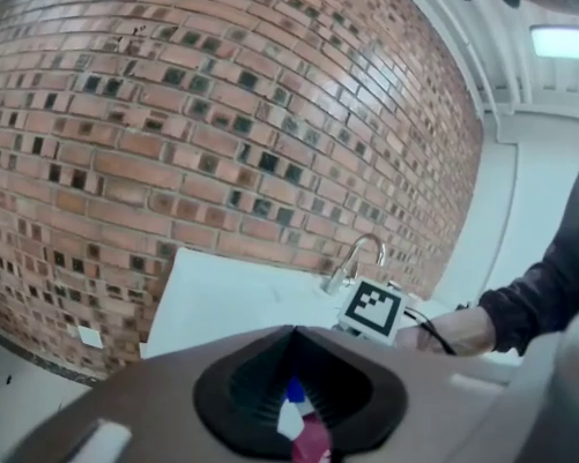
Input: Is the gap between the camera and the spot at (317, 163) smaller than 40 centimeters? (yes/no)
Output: no
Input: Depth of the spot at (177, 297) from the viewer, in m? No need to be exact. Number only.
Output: 0.30
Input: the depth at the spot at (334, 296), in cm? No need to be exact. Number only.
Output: 59
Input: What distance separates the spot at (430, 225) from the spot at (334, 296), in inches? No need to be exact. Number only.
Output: 31
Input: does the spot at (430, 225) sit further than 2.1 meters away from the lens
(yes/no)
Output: no
